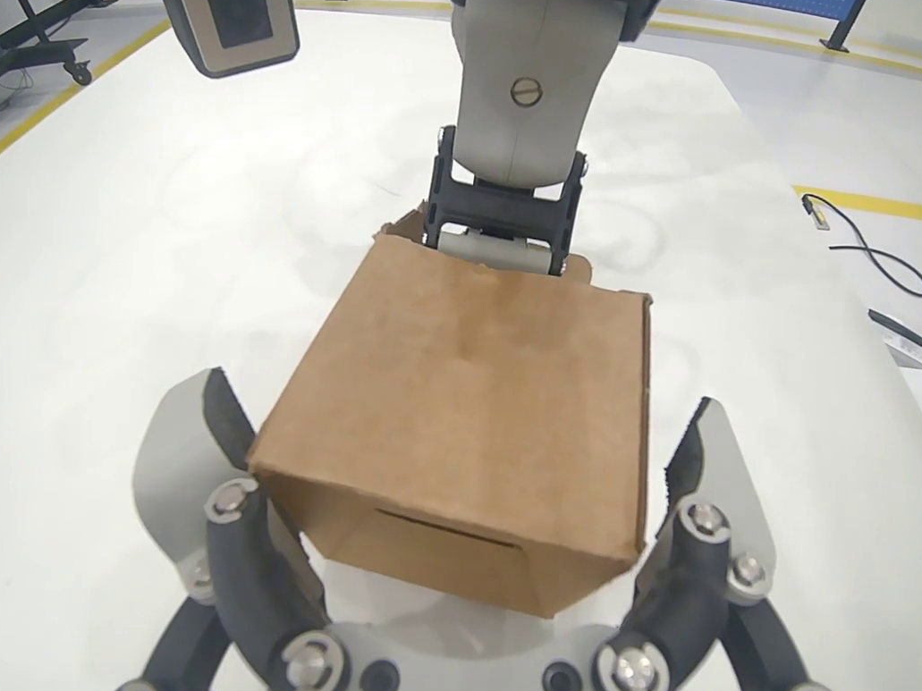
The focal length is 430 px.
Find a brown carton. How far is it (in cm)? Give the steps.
Position in the image: (455, 433)
Opposite edges: (295, 371), (644, 459)
Size in the image = sqrt((644 - 295)**2 + (459 - 371)**2) = 360 px
Real size ~ 8.2 cm
Depth = focal length * real size / size in the image = 430 * 8.2 / 360 = 9.8 cm
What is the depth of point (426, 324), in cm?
11.1
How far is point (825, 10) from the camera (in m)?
2.252
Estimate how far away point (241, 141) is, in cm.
30.2
